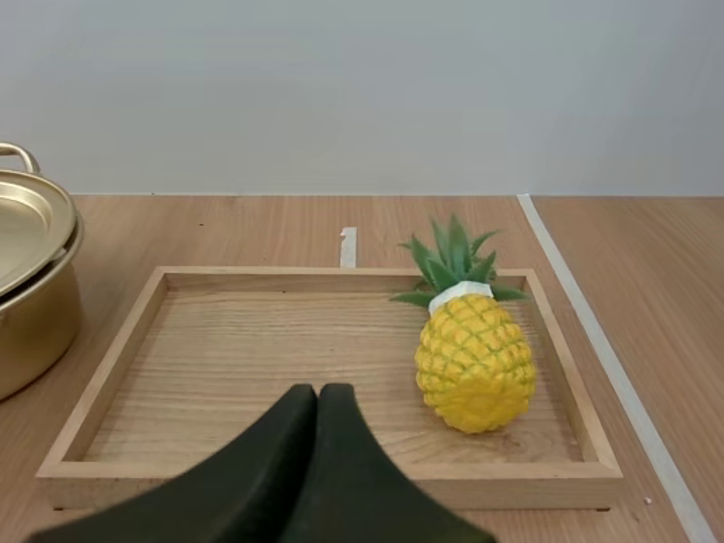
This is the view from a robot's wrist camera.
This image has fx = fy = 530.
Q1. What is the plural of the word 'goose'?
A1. The plural of 'goose' is 'geese'.

Q2. So how far away from us is the yellow green-topped pineapple near column 473, row 361 in this picture?
A2. ~239mm

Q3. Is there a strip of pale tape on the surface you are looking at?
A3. Yes, there is pale tape on the wood-grain surface.

Q4. Find the distance between the spot at pixel column 667, row 223 and the camera.
A4. ~457mm

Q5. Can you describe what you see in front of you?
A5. A wooden tray with a toy pineapple in it sits on a wood-grain table, with part of a gold-colored pot on the left, a plain pale wall behind and dark gripper fingers in the foreground.

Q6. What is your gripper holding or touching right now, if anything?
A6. Nothing that can be seen.

Q7. Tell me how far it is between the yellow green-topped pineapple near column 473, row 361 and the spot at pixel column 423, row 122.
A7. ~279mm

